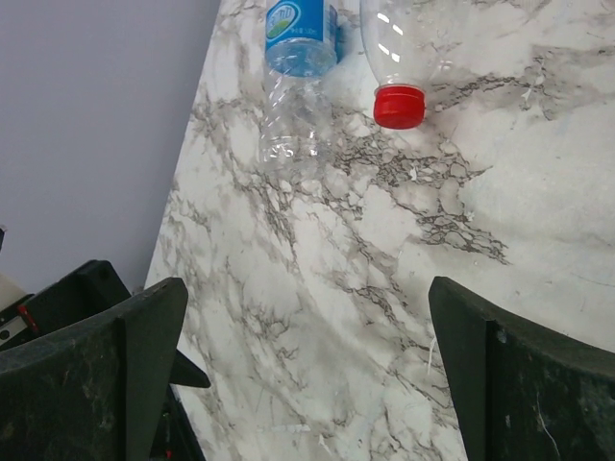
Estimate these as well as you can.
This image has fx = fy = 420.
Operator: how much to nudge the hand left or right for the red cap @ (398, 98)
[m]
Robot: Estimate: 0.054 metres to the right.
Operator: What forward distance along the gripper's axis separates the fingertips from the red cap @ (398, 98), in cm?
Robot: Approximately 14.3 centimetres.
